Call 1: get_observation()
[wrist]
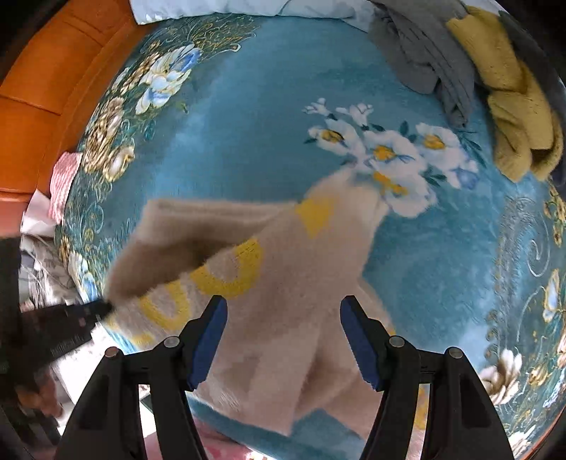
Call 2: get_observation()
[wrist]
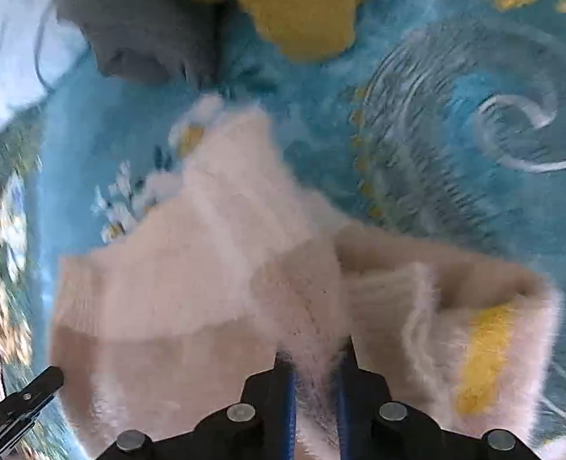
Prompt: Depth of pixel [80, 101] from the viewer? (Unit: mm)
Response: About 376 millimetres from the camera.

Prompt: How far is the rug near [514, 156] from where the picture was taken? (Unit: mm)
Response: The camera is 148 millimetres from the rug near [514, 156].

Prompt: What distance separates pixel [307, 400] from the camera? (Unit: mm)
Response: 106 millimetres from the camera.

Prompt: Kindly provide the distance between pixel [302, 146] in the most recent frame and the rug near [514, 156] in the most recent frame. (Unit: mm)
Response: Estimated: 122 millimetres.

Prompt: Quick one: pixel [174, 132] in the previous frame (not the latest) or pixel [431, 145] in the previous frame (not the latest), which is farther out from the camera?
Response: That would be pixel [174, 132] in the previous frame (not the latest).

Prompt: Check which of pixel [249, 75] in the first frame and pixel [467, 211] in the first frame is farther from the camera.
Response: Farther: pixel [249, 75] in the first frame

